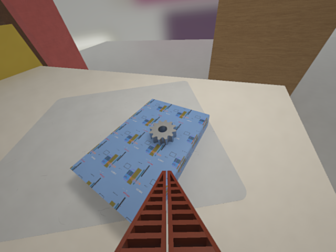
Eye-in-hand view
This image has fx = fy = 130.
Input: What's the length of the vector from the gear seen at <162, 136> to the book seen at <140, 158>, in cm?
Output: 5.0 cm.
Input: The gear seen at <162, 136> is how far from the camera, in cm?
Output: 20.8 cm.
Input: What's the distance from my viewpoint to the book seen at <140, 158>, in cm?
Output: 20.0 cm.
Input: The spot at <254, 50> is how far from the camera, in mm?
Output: 1101 mm.
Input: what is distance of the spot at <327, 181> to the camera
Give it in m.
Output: 0.181 m.
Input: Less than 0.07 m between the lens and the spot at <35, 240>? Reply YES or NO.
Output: NO.
